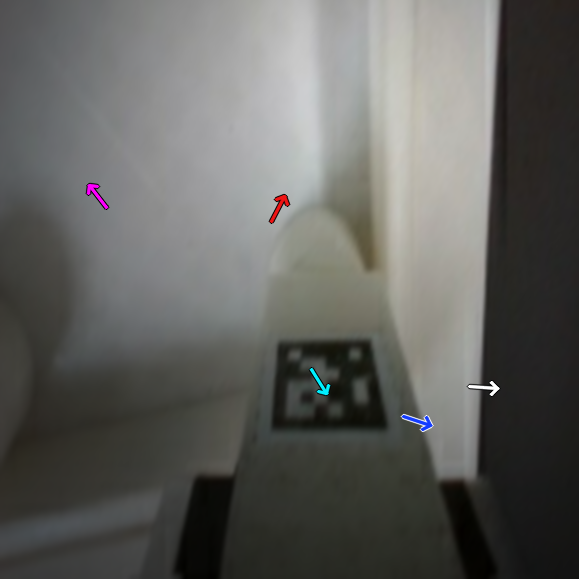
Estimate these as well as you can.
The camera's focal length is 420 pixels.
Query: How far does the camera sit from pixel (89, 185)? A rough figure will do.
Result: I'd estimate 13 centimetres.
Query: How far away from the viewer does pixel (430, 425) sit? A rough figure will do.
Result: Looks like 13 centimetres.
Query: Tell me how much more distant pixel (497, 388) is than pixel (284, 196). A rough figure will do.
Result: It's 2 centimetres farther away.
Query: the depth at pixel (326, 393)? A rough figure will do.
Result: 8 centimetres or so.
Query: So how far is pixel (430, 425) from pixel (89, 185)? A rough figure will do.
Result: About 11 centimetres, straight-line.
